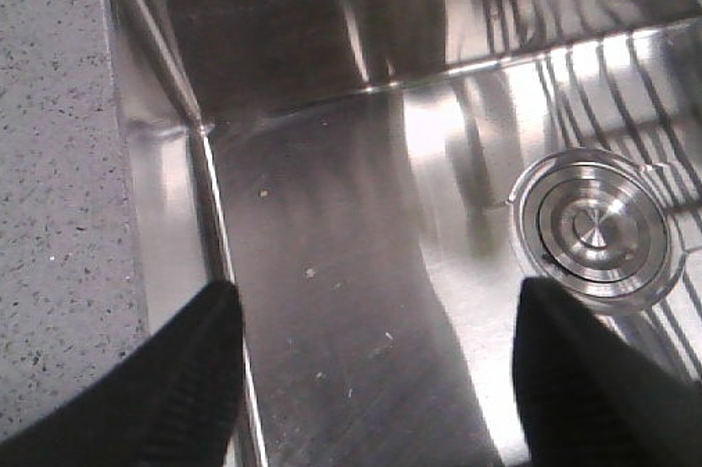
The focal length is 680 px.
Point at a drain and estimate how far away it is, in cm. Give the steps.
Pixel: (593, 227)
Edge pixels: (547, 159), (638, 308)
Size in pixels = √((638 − 547)² + (308 − 159)²) = 175 px
Actual size ≈ 12.9 cm
Depth = focal length × actual size ÷ size in pixels = 680 × 12.9 ÷ 175 = 50.1 cm
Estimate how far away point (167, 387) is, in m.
0.082
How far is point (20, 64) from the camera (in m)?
0.326
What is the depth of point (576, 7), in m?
0.535
